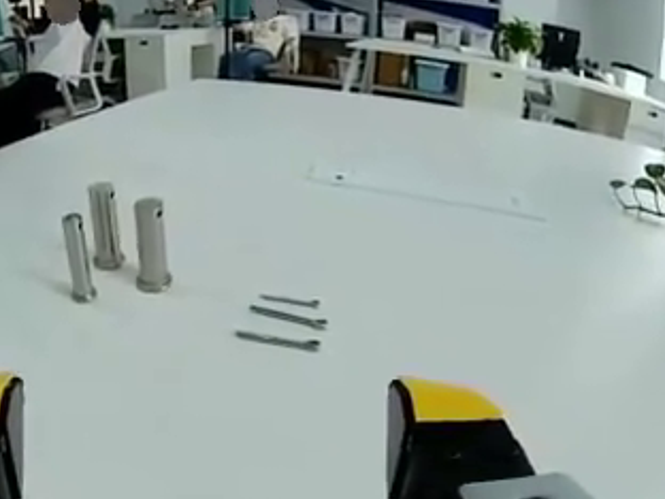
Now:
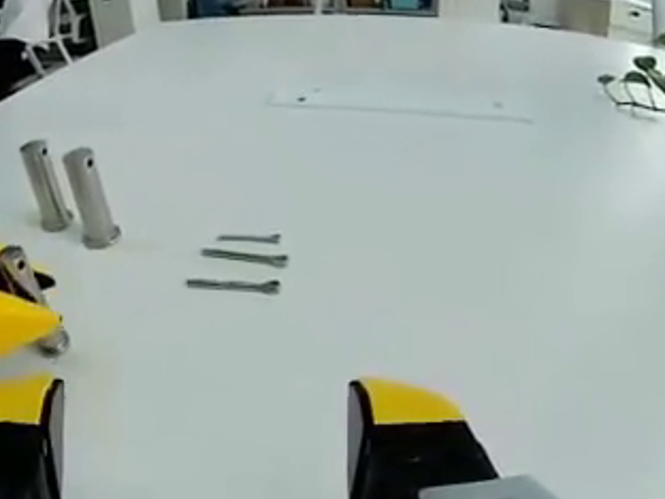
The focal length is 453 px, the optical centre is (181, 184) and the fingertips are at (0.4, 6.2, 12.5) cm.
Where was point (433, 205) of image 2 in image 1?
[453, 288]
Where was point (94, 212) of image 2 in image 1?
[153, 259]
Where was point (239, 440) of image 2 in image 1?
[282, 473]
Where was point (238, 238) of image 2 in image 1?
[280, 299]
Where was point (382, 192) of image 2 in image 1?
[409, 272]
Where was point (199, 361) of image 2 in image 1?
[246, 403]
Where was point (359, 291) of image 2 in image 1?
[387, 356]
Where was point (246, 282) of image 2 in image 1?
[289, 339]
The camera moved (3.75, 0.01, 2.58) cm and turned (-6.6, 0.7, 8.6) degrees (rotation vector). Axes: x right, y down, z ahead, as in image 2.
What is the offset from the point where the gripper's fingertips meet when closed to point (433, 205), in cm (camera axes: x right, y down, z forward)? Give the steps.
Same point in image 1: (453, 288)
Lens distortion: too large to triangulate
Depth ≈ 27.3 cm
Right of the camera ≈ 17.2 cm
Down from the camera ≈ 1.5 cm
From the fingertips = (right, down, depth) - fingertips = (17.2, 1.5, 27.3) - (0.4, 6.2, 12.5) = (16.8, -4.7, 14.8) cm
Between the fingers? no
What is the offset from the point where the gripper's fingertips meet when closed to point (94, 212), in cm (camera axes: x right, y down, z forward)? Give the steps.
Same point in image 1: (153, 259)
Lens distortion: small
Without the rotation = (153, 259) rotated by (6.6, -0.7, -8.6) degrees = (155, 210)
Disparity in x = 155 - 94 = 61 px
Pixels from centre = 155 - 181 = -26 px
Depth = (focal length * move right - pixels from centre * move ahead) / disparity = (453 * 3.75 - (-26) * 2.58) / 61 = (1698.75 - (-67.08)) / 61 = 1765.83 / 61 = 28.9 cm
Right of the camera = (x - centre x) * depth / focal length = (94 - 181) * 28.9 / 453 = -5.6 cm
Down from the camera = (y - centre y) * depth / focal length = (212 - 184) * 28.9 / 453 = 1.8 cm
From the fingertips = (right, down, depth) - fingertips = (-5.6, 1.8, 28.9) - (0.4, 6.2, 12.5) = (-6.0, -4.4, 16.4) cm
Between the fingers? no
